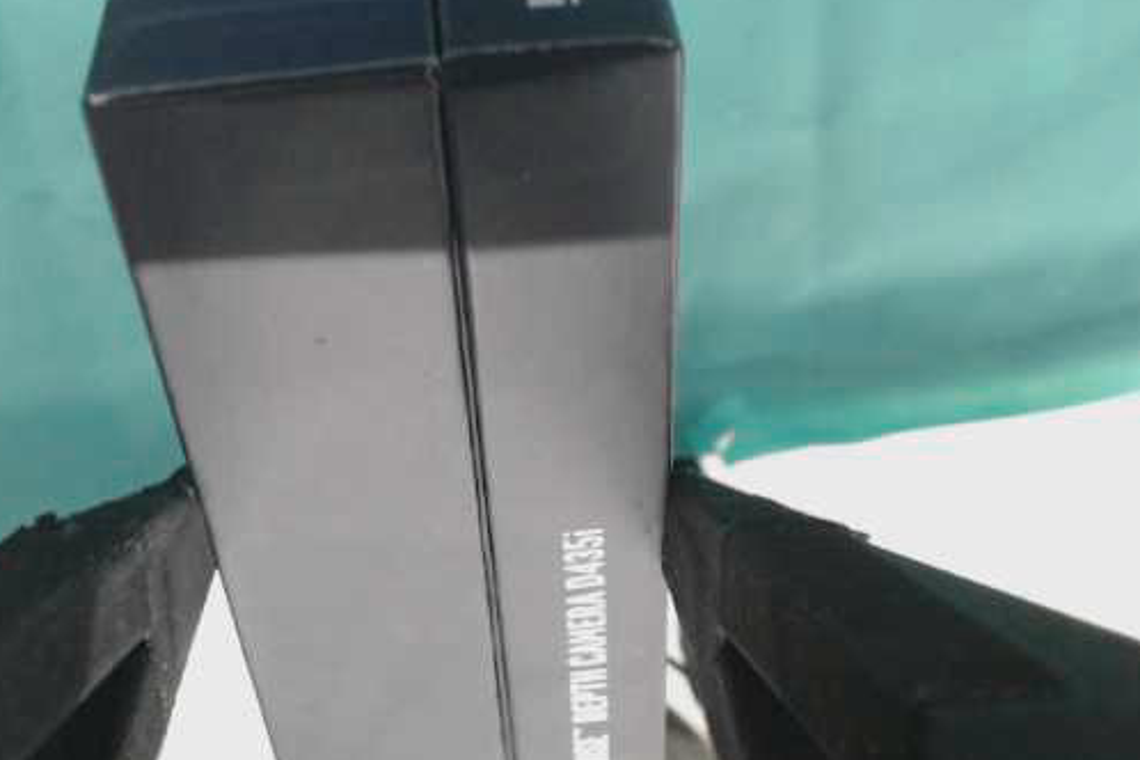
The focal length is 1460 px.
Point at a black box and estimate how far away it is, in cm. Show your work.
Pixel: (399, 367)
Endpoints: (172, 408), (671, 408)
Size in pixels = 671 - 172 = 499 px
True size ≈ 5.1 cm
Distance = focal length × true size / size in pixels = 1460 × 5.1 / 499 = 14.9 cm
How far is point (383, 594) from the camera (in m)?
0.17
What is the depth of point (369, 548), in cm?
16.1
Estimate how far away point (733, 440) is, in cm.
58.1
